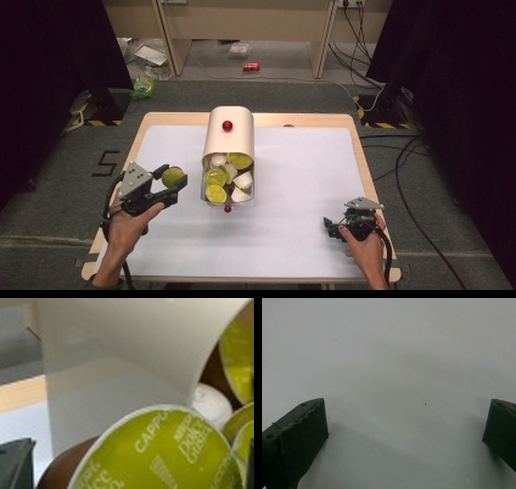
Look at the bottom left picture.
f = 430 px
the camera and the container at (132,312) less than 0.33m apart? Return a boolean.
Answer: true
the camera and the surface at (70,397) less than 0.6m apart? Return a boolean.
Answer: true
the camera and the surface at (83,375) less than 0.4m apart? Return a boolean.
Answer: true
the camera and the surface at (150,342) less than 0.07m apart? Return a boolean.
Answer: false
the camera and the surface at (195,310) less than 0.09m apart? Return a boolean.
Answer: false
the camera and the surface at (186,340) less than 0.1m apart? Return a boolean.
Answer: false
